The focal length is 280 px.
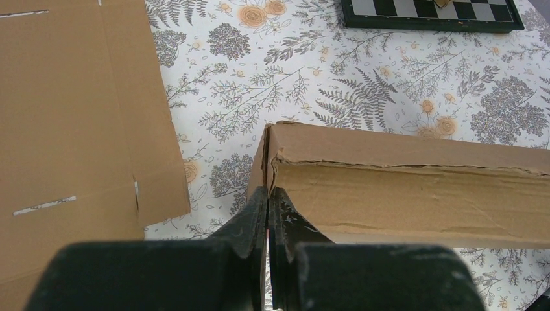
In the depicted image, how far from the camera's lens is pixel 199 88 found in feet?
1.186

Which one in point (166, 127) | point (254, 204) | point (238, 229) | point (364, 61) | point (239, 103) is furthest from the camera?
point (364, 61)

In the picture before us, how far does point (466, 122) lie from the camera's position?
0.412m

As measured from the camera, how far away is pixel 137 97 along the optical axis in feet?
1.112

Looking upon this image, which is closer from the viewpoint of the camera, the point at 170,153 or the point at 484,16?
the point at 170,153

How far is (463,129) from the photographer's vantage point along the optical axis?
16.04 inches

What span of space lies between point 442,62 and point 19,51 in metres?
0.586

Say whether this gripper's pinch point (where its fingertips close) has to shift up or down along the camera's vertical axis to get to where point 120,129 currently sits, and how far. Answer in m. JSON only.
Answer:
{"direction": "up", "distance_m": 0.053}

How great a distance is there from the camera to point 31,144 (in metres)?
0.308

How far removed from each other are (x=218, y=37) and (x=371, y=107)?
236mm

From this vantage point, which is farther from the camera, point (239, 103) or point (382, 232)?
point (239, 103)

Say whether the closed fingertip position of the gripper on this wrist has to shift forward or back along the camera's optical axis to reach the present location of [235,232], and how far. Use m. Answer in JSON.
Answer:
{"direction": "back", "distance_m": 0.066}

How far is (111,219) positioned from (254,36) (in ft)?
0.982

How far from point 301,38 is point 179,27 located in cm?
17.2

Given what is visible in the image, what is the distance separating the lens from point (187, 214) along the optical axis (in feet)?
0.959

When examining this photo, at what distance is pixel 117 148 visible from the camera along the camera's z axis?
32.0 centimetres

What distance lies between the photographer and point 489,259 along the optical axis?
1.161ft

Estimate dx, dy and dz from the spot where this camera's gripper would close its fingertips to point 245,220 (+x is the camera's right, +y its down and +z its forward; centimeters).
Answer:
(-0.8, 0.2, -5.6)

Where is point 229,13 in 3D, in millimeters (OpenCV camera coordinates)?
(-69, -211, 404)

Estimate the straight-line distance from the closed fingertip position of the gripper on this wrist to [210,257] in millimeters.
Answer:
117

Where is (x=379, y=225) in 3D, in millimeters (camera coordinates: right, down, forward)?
(56, 36, 151)

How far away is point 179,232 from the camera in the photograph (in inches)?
12.08

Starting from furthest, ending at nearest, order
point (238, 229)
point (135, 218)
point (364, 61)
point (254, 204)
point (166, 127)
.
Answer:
1. point (364, 61)
2. point (166, 127)
3. point (135, 218)
4. point (254, 204)
5. point (238, 229)

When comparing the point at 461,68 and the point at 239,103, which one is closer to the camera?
the point at 239,103

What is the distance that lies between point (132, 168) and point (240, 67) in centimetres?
19.0

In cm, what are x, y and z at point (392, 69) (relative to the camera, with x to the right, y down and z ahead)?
(17.5, -13.6, 42.0)

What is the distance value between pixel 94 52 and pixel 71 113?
0.086m
